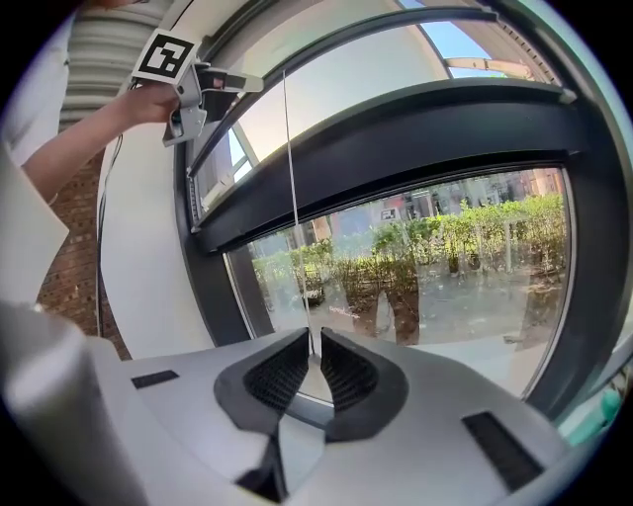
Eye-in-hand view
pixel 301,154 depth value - 0.175 m.
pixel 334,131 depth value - 0.144 m.
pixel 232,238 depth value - 0.295 m.
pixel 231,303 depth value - 0.454 m.
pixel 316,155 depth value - 0.167 m.
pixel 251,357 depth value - 0.063 m.
